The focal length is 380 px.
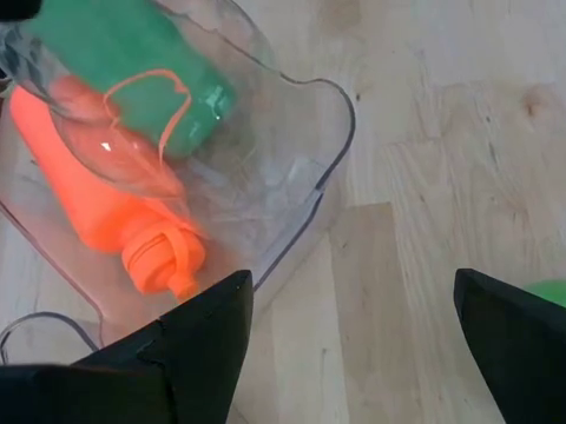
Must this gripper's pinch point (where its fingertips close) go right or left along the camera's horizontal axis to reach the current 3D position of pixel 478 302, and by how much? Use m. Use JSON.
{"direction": "right", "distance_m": 0.027}

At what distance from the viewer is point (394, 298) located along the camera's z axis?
25.4 centimetres

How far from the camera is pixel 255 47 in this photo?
34.0 cm

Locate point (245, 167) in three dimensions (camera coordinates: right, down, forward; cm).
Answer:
(-2.8, -3.5, 30.6)

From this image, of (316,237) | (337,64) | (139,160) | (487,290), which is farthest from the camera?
(337,64)

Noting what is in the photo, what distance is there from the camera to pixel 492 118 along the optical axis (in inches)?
10.77

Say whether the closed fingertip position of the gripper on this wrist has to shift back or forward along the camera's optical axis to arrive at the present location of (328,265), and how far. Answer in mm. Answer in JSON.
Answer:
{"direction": "forward", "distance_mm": 163}

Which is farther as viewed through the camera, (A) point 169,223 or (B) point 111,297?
(B) point 111,297

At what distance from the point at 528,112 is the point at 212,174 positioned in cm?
24.4

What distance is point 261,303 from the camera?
0.900 feet

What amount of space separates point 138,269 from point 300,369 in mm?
123

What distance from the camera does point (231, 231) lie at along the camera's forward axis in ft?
0.969

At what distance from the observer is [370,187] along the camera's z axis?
11.04 inches

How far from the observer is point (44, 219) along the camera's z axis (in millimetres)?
336

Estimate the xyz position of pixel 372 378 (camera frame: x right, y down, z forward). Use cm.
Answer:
(5.8, 10.9, 24.3)

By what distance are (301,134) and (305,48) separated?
8.2cm

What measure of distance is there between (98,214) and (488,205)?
26.1 cm

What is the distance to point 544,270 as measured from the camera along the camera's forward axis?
0.236 m

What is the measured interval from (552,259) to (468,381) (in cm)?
9.8

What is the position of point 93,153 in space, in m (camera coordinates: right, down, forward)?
(-0.114, -0.035, 0.243)

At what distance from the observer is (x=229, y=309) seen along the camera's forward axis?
8.7cm

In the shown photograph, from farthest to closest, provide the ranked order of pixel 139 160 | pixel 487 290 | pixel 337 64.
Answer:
pixel 337 64 → pixel 139 160 → pixel 487 290

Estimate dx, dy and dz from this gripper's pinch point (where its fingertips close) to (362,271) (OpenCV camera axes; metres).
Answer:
(0.036, 0.022, 0.156)

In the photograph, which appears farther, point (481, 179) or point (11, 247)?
point (11, 247)

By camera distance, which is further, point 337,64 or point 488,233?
point 337,64

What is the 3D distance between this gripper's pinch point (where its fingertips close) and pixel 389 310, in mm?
161

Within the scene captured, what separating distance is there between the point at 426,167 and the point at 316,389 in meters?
0.174
